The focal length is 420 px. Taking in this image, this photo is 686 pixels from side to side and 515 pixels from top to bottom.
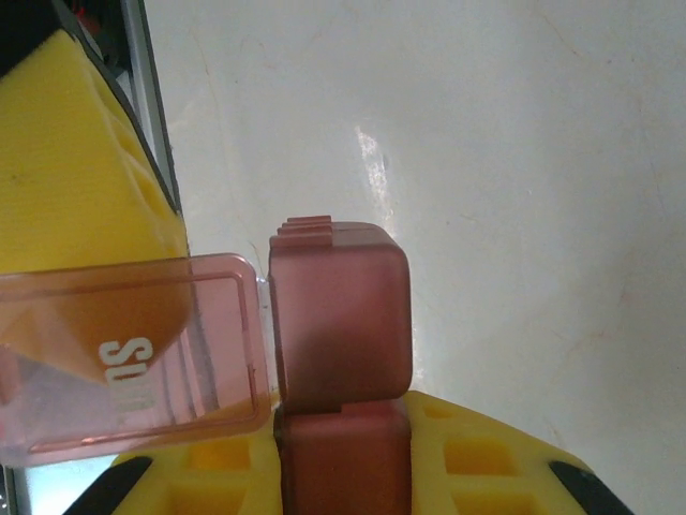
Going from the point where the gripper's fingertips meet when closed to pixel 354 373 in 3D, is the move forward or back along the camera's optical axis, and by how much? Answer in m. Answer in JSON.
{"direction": "back", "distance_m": 0.029}

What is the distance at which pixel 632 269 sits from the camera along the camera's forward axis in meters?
0.154

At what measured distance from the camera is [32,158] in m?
0.067

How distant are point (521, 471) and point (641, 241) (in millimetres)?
129

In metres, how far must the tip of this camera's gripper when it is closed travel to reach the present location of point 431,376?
0.119

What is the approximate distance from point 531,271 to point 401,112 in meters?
0.095

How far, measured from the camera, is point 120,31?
1.077 feet

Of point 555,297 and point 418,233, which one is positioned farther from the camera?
point 418,233

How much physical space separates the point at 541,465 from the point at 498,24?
0.572ft

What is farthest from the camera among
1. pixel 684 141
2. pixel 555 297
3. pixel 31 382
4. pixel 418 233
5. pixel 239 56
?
pixel 239 56

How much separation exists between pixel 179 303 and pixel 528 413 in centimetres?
16.7

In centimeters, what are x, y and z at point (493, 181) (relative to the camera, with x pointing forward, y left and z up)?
(18.0, -6.5, 3.2)

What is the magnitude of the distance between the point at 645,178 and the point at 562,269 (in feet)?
0.142

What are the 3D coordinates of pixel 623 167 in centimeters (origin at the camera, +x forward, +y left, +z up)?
(15.3, -10.4, 3.3)

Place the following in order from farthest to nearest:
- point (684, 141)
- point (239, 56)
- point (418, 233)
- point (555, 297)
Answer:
point (239, 56) → point (418, 233) → point (555, 297) → point (684, 141)

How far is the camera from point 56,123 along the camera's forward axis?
0.226 feet

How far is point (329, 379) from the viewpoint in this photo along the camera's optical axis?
6.5 centimetres

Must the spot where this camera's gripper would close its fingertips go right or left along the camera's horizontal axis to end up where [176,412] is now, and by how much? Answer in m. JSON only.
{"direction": "left", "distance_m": 0.027}

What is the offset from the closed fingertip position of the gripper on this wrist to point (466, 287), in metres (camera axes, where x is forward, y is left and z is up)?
(0.096, -0.055, 0.020)

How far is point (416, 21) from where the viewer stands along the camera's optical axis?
0.194 meters

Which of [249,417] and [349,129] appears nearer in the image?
[249,417]

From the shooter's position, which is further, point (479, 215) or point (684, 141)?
point (479, 215)

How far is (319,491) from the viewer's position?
66 millimetres

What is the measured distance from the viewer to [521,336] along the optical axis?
17.8 centimetres

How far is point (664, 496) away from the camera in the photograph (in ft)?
0.504

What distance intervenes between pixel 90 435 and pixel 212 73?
26.4 cm

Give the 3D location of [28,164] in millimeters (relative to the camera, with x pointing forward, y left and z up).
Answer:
(67, 50, 15)
